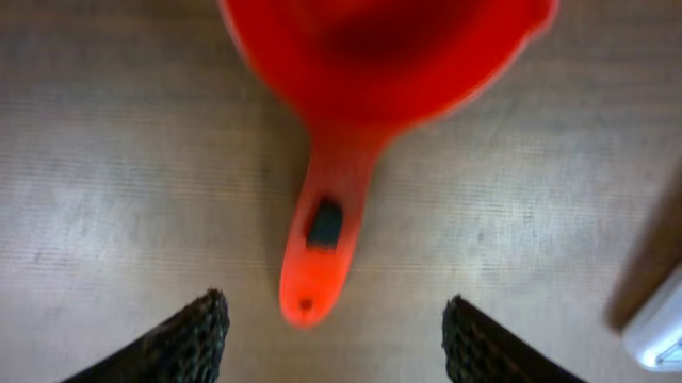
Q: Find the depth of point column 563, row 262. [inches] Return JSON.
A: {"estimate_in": 5.3}
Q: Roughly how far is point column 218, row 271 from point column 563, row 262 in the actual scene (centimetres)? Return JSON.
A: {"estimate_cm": 13.2}
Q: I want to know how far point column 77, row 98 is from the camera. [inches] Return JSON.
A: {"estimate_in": 3.7}
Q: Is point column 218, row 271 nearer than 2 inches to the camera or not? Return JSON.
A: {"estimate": false}
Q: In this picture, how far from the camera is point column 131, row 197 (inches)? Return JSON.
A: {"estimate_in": 4.3}
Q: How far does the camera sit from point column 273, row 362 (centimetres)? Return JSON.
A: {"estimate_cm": 15.5}
